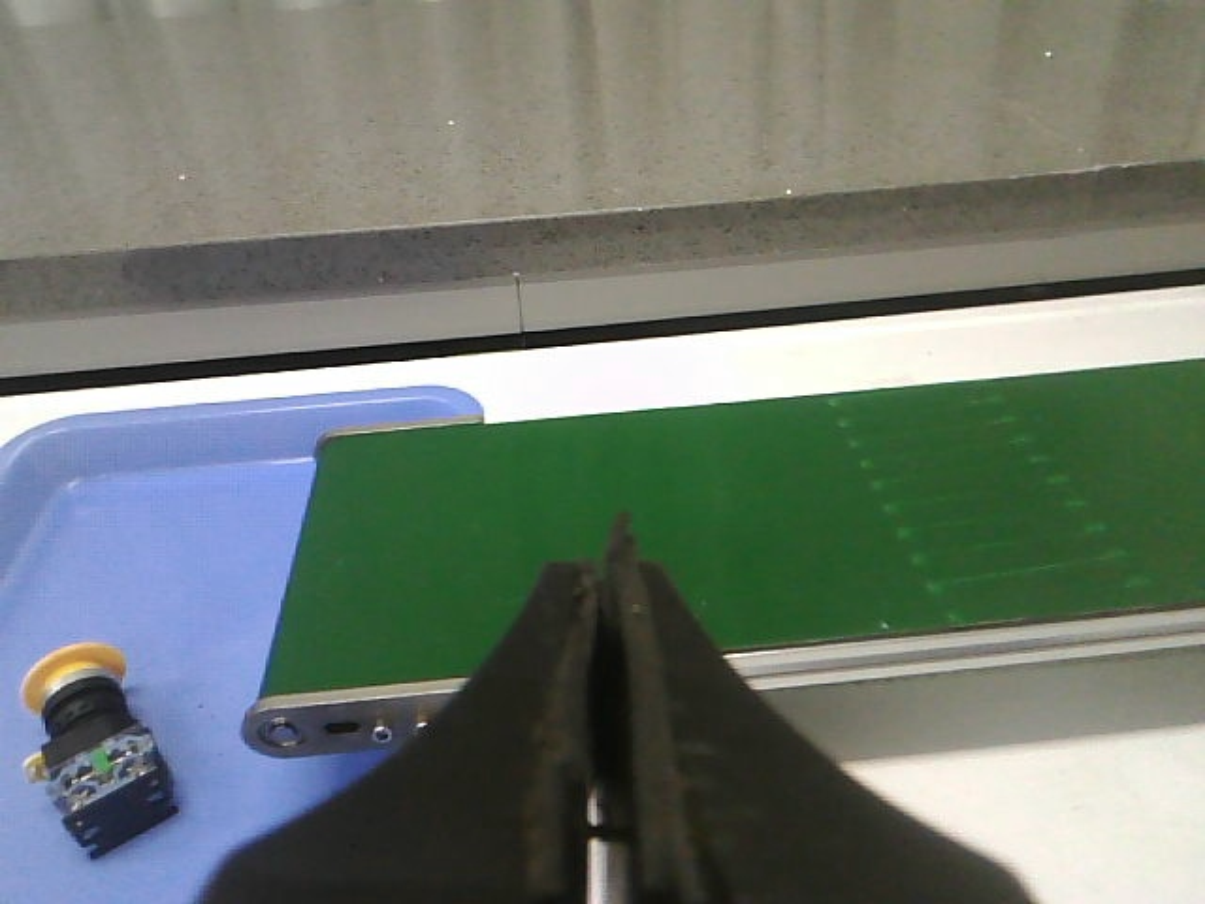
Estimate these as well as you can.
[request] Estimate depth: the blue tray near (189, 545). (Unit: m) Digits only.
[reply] 0.475
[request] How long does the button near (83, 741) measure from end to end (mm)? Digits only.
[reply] 82
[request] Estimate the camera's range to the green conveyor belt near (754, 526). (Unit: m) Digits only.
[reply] 0.375
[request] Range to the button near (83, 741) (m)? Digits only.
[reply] 0.349
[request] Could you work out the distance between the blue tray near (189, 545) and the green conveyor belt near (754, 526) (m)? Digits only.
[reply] 0.292
